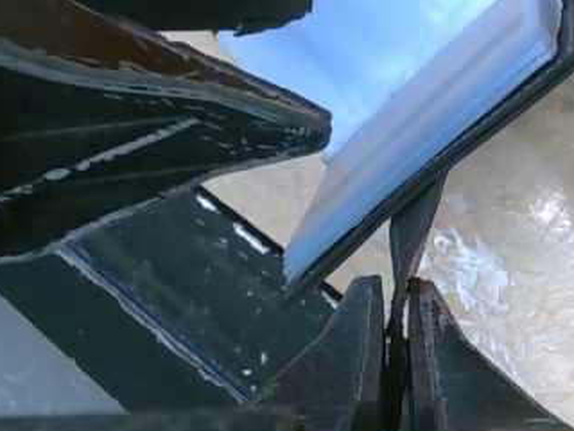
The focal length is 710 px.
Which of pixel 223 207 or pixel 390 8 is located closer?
pixel 390 8

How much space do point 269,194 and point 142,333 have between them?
0.091 metres

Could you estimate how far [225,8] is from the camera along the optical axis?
0.603 feet

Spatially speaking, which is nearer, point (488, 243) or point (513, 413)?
point (513, 413)

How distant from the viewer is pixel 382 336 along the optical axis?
111 millimetres

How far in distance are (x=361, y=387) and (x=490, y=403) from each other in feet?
0.054

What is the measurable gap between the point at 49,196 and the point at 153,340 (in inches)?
6.43

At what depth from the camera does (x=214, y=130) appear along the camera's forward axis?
157 millimetres

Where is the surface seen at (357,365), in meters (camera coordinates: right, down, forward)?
(0.010, 0.020, 0.095)

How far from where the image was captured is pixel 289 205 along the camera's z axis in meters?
0.269

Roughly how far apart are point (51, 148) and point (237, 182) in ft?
0.446

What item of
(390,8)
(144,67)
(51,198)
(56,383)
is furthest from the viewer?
(56,383)

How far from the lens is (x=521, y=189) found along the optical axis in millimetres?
220

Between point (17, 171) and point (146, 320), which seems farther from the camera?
point (146, 320)

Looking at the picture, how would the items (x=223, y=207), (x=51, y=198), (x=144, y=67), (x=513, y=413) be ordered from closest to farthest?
(x=513, y=413)
(x=144, y=67)
(x=51, y=198)
(x=223, y=207)

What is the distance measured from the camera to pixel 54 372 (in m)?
0.351

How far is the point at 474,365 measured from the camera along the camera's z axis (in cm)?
9.3

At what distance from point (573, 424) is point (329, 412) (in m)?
0.181

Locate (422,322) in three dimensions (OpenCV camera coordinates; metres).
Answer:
(0.022, 0.017, 0.112)

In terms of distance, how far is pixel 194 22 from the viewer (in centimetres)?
18.8

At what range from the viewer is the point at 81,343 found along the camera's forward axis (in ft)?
1.105

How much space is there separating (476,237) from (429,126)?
84 millimetres

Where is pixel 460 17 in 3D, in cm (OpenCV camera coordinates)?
(5.3, -6.1, 21.0)
